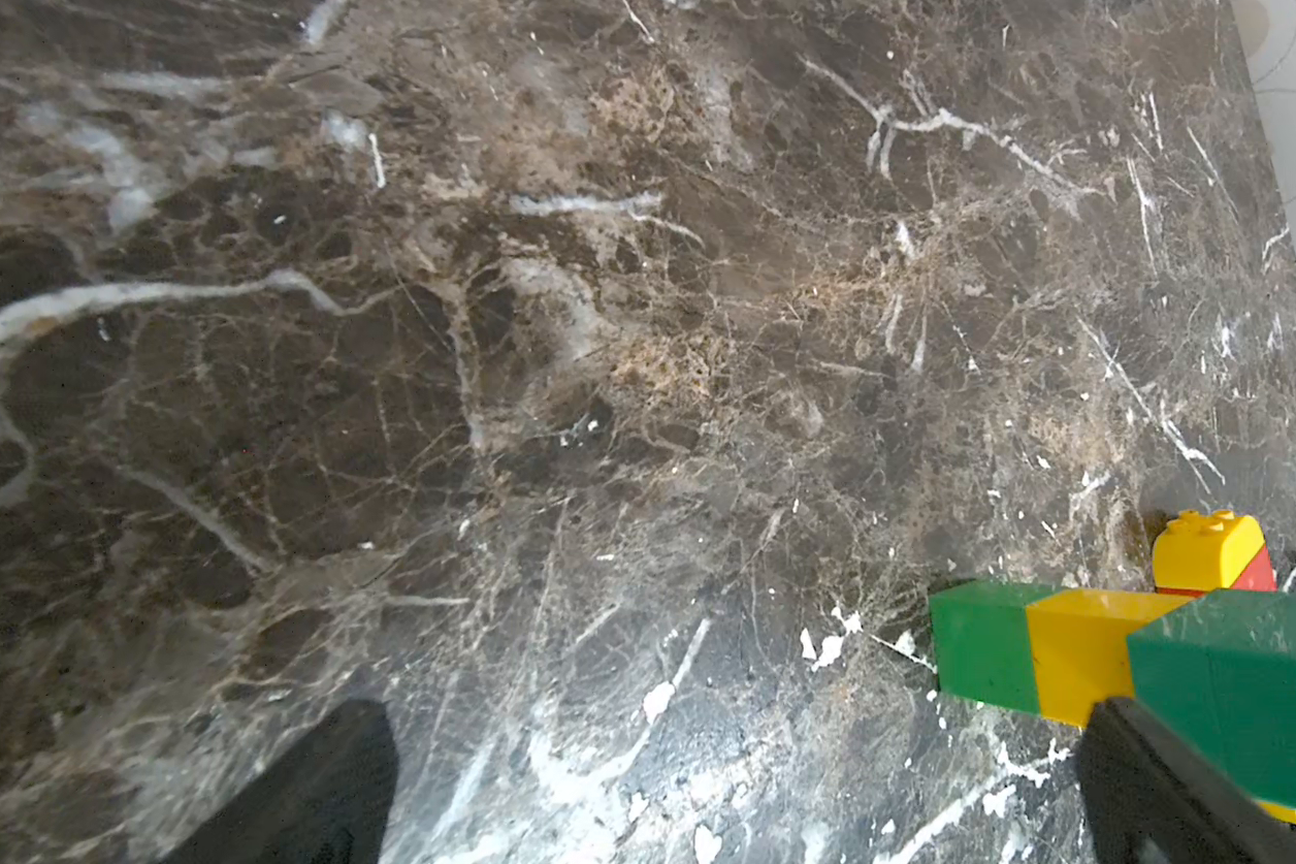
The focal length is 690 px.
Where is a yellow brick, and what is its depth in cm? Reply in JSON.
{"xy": [1206, 545], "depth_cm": 34.0}
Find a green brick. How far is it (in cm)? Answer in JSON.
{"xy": [979, 610], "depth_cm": 23.5}
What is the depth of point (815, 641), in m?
0.218
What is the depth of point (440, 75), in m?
0.177
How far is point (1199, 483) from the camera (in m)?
0.404
